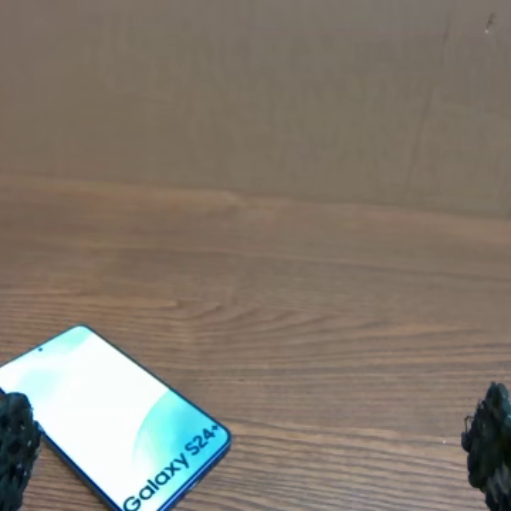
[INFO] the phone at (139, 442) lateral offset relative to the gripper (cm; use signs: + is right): -7.1
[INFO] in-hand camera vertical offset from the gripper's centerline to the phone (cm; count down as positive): 14.4
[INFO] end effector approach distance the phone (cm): 12.2
